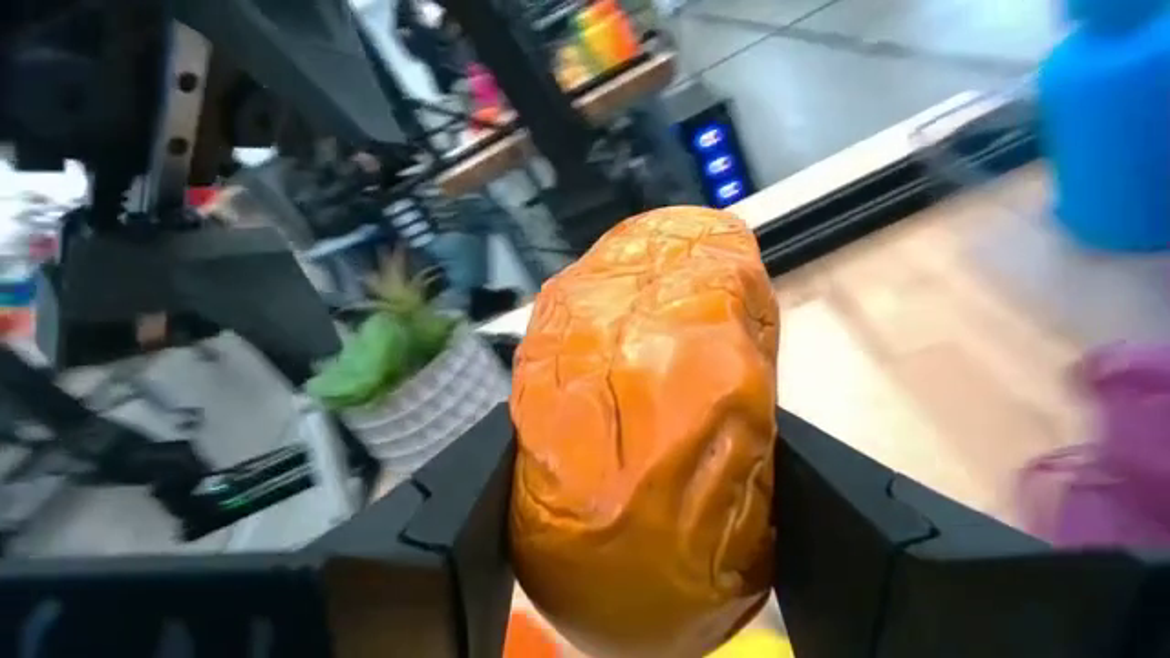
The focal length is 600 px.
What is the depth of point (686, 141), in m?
2.339
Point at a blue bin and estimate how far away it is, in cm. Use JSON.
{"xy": [1106, 70], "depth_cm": 33.1}
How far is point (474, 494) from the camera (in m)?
0.070
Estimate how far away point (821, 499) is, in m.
0.075
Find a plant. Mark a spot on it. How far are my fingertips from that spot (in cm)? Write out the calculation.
Where the fingertips would meet: pixel (639, 425), depth ~ 10.9 cm
Plant: pixel (399, 339), depth ~ 47.8 cm
Forward = object depth - fingertip depth = 47.8 - 10.9 = 36.9 cm
Right of the fingertips ~ -15.8 cm
Down from the fingertips ~ -0.7 cm
Distance = sqrt(forward**2 + right**2 + down**2) = sqrt(36.9**2 + (-15.8)**2 + (-0.7)**2) = 40.1 cm
